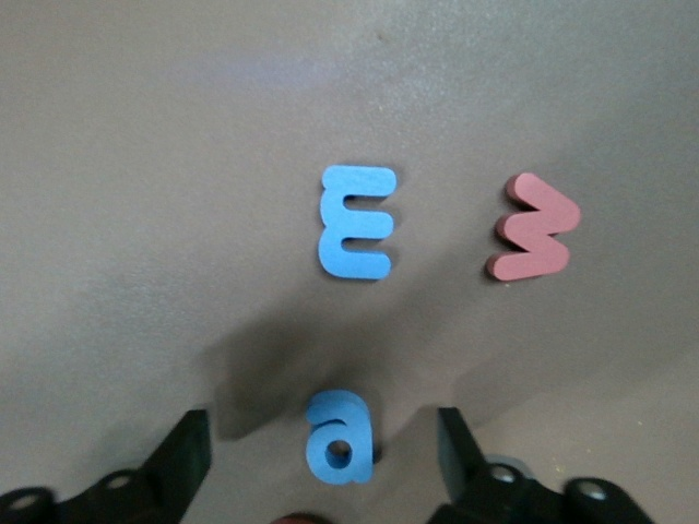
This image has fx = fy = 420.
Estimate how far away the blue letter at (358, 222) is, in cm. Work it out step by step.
Actual span ≈ 2.3 cm
Opposite edges: (322, 220), (392, 224)
Span in the image = √((392 − 322)² + (224 − 220)²) = 70 px
Distance = focal length × actual span ÷ span in the image = 420 × 2.3 ÷ 70 = 13.8 cm
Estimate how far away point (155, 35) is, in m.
0.137
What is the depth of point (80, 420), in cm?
15.8
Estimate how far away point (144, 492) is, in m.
0.102
